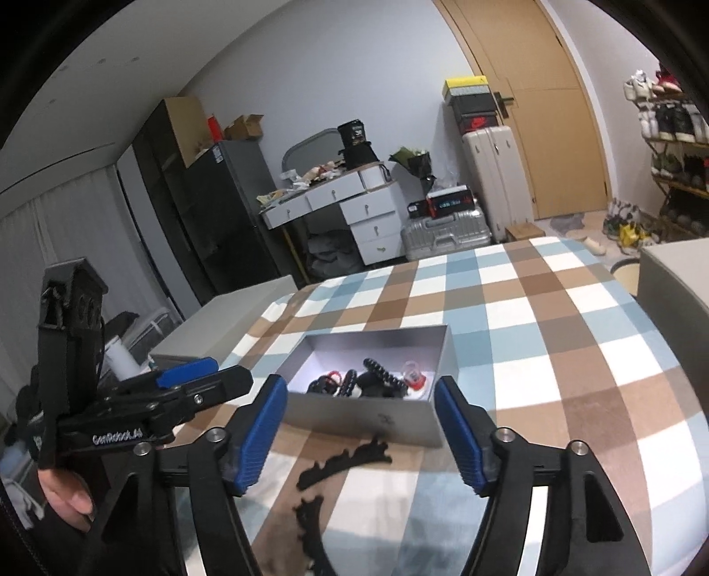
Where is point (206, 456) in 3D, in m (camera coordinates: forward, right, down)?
(0.064, -0.047, 0.045)

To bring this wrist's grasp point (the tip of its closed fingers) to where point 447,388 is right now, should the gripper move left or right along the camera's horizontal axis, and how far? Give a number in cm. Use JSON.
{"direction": "right", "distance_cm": 3.4}

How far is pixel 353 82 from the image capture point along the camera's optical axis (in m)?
1.571

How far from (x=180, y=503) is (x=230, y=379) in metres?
0.251

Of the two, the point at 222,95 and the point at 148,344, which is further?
the point at 222,95

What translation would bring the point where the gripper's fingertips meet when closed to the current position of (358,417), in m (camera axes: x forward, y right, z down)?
(0.096, -0.004, 0.059)

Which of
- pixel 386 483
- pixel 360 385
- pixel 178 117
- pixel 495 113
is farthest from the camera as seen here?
pixel 178 117

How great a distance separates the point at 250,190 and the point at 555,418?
7.387 feet

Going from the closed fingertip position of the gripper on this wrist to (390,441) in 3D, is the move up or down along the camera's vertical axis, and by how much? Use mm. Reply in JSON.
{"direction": "down", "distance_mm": 87}

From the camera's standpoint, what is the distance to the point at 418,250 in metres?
1.464

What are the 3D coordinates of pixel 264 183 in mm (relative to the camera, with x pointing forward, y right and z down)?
(2064, -834, -1070)

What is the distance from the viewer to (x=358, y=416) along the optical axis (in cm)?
22.5

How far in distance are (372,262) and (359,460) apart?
5.617 feet

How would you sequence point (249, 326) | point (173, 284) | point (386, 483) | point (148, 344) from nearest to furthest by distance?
point (386, 483) < point (249, 326) < point (148, 344) < point (173, 284)

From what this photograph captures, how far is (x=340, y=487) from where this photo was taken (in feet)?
0.672

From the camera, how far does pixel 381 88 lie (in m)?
1.555

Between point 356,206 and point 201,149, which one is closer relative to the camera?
point 356,206

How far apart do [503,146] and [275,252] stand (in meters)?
1.780

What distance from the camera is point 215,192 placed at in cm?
185.0

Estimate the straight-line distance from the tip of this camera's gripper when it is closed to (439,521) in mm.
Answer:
133

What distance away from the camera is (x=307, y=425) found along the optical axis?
0.278m

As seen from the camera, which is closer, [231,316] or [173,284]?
[231,316]

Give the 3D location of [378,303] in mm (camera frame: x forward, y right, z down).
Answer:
(498, 30, -8)

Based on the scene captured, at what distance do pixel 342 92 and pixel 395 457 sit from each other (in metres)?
2.307

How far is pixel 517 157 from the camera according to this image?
1.186 m

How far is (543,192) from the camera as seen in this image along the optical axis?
1.631 meters

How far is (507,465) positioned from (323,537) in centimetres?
18.7
